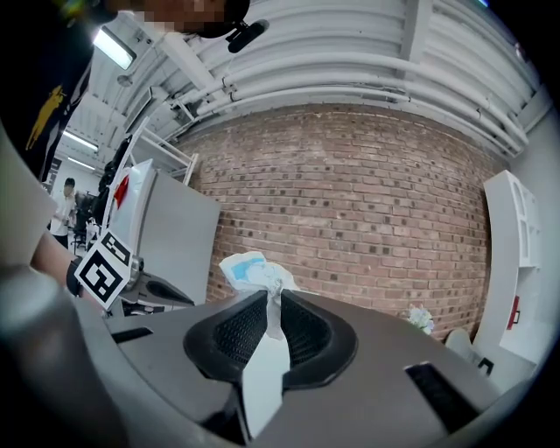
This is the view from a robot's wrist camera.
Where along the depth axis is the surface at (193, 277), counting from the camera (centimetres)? about 69.3 centimetres
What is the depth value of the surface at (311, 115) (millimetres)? about 883 millimetres
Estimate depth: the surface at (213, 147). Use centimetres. about 113.4 centimetres
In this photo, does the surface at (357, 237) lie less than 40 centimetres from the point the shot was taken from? no
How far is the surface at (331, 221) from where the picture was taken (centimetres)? about 71.9 centimetres
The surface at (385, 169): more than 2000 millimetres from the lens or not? no
